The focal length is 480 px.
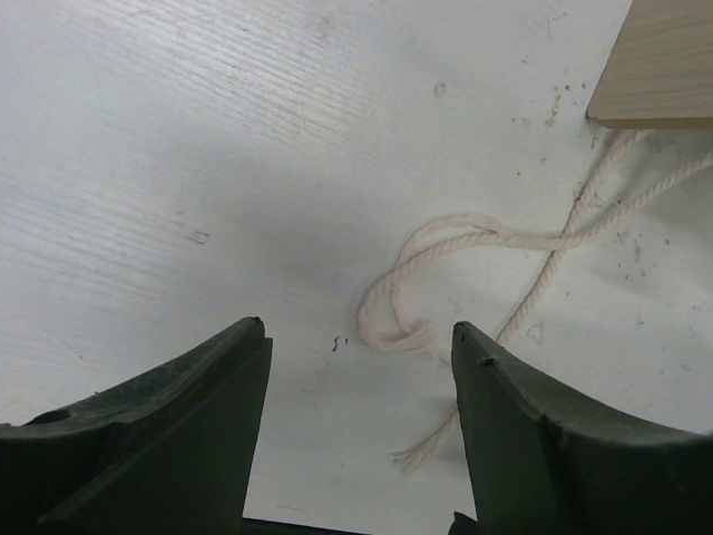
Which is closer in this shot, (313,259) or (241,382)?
(241,382)

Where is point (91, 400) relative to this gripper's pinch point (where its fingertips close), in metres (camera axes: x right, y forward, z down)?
(-0.047, -0.063, 0.005)

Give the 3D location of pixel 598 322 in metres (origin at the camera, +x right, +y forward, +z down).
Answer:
(0.143, 0.277, 0.032)

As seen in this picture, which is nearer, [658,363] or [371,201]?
[371,201]

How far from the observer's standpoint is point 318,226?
225mm

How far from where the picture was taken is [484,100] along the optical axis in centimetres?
22.7

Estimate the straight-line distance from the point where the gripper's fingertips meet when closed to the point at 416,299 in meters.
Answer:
0.101

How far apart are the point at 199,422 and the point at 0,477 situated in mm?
45

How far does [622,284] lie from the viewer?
274 millimetres

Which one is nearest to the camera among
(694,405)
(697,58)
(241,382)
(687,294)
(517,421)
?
(517,421)

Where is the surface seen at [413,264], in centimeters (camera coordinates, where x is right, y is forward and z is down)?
(2.9, 23.9, -0.1)

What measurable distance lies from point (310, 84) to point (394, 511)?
237mm

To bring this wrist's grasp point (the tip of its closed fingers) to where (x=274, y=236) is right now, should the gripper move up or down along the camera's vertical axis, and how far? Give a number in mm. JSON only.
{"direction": "up", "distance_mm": 33}

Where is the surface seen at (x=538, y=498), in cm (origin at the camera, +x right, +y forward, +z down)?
(2.6, 6.7, 3.3)

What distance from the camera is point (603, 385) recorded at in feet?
0.956

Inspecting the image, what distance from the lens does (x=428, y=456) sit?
274 millimetres

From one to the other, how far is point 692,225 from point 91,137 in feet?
1.032

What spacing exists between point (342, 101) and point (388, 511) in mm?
226

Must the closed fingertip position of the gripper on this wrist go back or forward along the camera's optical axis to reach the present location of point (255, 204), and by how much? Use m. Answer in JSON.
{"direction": "forward", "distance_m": 0.067}

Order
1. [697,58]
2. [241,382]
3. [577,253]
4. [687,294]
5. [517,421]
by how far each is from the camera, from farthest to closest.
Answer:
1. [687,294]
2. [577,253]
3. [697,58]
4. [241,382]
5. [517,421]

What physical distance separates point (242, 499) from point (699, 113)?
20.6cm

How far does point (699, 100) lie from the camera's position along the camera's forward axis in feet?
0.587

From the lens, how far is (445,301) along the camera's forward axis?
0.251 meters

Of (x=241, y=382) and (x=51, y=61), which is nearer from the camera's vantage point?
(x=241, y=382)

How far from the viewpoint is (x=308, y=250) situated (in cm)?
22.7

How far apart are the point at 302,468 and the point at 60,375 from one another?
4.95 inches

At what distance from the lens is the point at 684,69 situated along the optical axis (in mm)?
189
